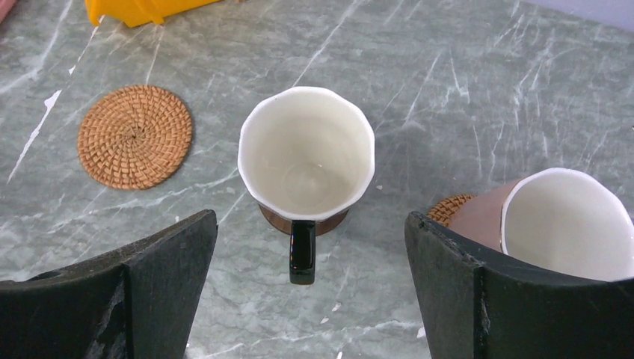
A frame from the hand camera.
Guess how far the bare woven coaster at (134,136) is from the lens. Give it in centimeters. 31.0
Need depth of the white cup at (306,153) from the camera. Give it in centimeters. 28.5
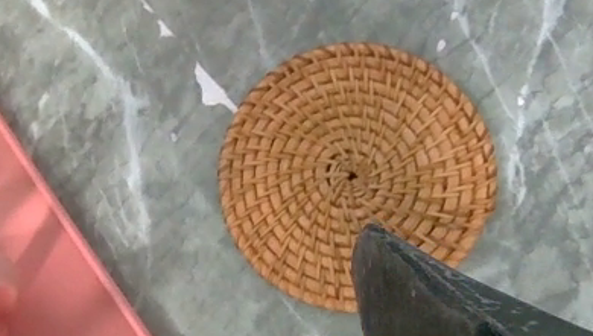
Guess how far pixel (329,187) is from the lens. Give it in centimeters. 26.9
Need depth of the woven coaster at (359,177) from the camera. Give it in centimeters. 26.7
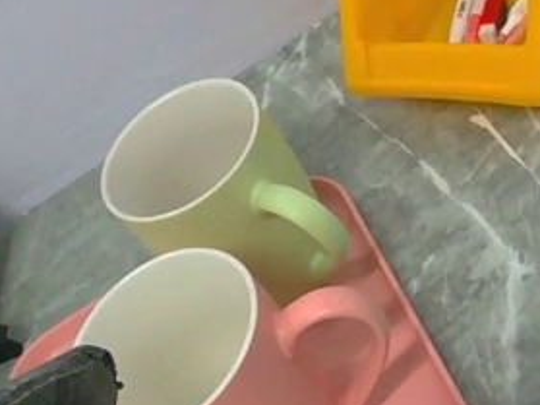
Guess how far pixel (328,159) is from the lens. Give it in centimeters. 48.8
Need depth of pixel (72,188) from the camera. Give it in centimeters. 59.6
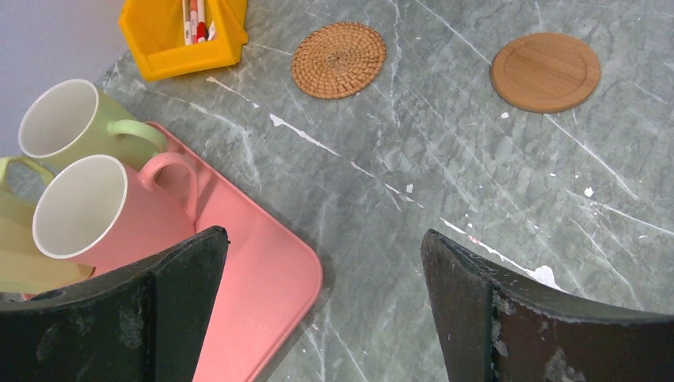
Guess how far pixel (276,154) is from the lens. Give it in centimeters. 35.7
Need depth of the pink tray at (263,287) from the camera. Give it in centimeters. 30.2
